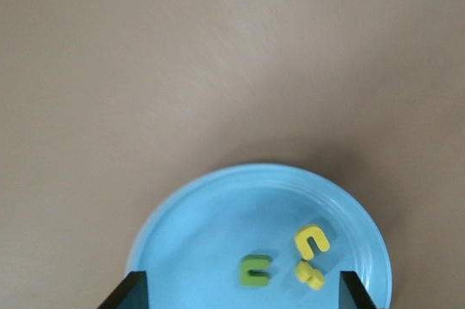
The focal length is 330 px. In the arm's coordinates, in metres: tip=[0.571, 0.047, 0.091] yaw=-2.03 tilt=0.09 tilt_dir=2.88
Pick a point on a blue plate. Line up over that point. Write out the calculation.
Blue plate: at (187, 236)
Where the gripper would land: (249, 212)
Gap right in the picture ~ -0.048 m
Gap up in the picture ~ -0.017 m
Picture right, in the arm's axes = (cos(yaw), sin(yaw)) = (cos(-2.03), sin(-2.03)) = (-0.443, -0.896)
Picture up, in the arm's axes = (-sin(yaw), cos(yaw)) = (0.896, -0.443)
Move = gap right * picture right + gap up * picture up = -0.048 * (-0.443, -0.896) + (-0.017) * (0.896, -0.443) = (0.006, 0.051) m
Goal = tip + move = (0.571, 0.047) + (0.006, 0.051) = (0.577, 0.098) m
Length of the move = sqrt(0.006**2 + 0.051**2) = 0.051 m
Lined up before moving (within 0.02 m)? 0.051 >= 0.02, so no
